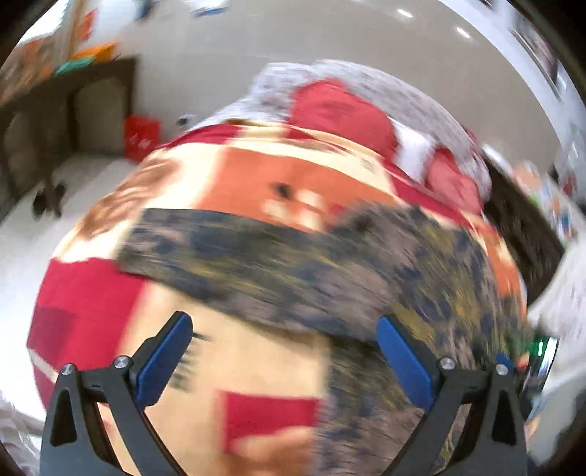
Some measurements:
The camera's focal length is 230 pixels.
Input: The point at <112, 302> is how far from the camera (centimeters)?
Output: I'd estimate 15.4 centimeters.
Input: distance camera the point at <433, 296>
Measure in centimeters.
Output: 28.1 centimeters, roughly.
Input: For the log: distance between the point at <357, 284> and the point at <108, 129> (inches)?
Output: I'd say 75.8 inches.
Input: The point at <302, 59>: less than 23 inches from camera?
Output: no
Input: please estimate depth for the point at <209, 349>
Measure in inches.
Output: Somewhere near 6.6 inches.
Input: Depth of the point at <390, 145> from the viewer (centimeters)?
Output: About 65.2 centimeters.
